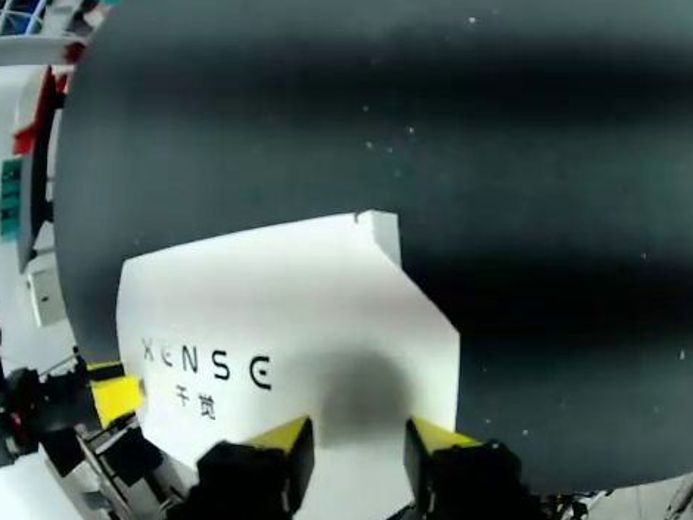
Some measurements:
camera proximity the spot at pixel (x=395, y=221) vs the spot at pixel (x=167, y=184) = the spot at pixel (x=395, y=221)
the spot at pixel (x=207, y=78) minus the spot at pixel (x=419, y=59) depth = 61 mm
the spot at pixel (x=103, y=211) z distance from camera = 291 mm
